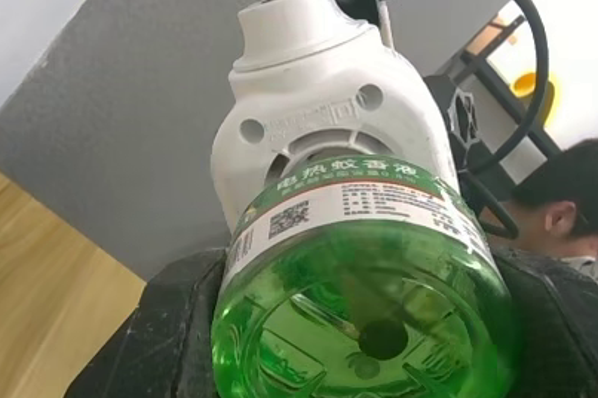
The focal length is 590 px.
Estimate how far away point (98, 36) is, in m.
0.685
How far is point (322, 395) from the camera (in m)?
0.087
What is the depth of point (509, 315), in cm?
7.8
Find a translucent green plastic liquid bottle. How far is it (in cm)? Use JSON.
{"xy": [364, 328], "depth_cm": 8.2}
